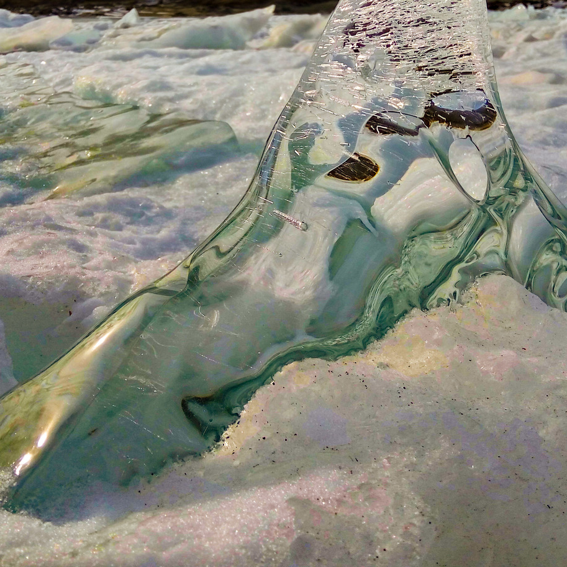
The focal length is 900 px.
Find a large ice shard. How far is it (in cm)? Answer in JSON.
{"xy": [322, 229], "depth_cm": 50.3}
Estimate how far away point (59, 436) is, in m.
0.414
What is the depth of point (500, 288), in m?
0.492
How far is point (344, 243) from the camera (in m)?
0.500
